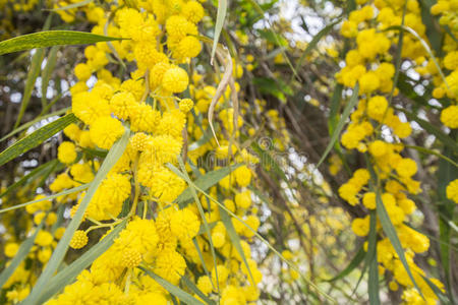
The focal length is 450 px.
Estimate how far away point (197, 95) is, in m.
0.298
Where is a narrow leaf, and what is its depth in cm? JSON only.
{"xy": [392, 233], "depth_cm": 23.2}
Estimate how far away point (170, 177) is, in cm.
16.2
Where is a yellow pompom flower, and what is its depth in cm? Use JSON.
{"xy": [138, 236], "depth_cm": 15.5}
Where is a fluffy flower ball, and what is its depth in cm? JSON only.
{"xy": [106, 131], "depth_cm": 16.6}
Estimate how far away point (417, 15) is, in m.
0.292
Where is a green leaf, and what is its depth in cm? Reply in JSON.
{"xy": [199, 209], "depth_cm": 15.5}
